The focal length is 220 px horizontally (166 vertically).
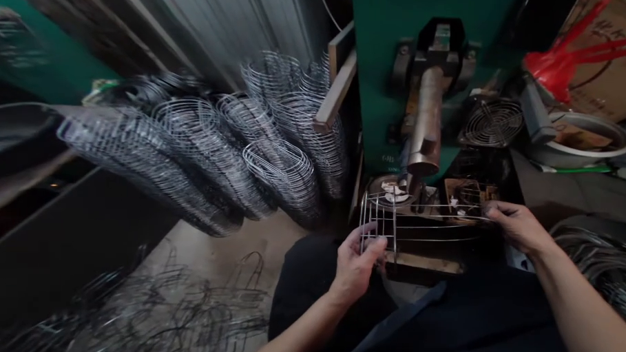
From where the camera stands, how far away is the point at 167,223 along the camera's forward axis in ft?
3.728

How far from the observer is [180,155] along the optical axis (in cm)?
75.2

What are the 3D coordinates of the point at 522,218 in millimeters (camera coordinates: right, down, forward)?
(320, 87, 257)

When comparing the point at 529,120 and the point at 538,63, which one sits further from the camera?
the point at 538,63

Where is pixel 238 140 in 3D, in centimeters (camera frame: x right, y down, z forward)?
(-21.3, -14.4, 76.4)

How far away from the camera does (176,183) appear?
2.845 feet

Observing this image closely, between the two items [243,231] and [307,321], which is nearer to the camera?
[307,321]

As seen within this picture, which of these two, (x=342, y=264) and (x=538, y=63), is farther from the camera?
(x=538, y=63)

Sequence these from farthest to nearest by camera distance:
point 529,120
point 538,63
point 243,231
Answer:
point 243,231, point 538,63, point 529,120

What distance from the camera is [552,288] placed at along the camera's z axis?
21.9 centimetres

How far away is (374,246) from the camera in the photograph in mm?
297

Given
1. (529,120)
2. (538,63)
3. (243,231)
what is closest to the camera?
(529,120)

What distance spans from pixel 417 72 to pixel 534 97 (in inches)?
8.76

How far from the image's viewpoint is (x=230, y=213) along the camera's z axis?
1134mm

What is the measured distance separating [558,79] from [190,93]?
164.1 cm

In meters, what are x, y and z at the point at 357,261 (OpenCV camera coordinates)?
(0.065, 0.162, 0.302)

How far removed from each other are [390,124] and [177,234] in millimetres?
1180

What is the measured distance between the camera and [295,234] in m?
1.097

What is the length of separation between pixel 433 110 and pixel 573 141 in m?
0.669

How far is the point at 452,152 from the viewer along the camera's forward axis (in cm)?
68.5

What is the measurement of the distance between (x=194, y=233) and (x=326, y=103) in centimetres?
109.2

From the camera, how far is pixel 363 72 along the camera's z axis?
1.663ft

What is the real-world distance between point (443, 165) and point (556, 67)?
18.44 inches
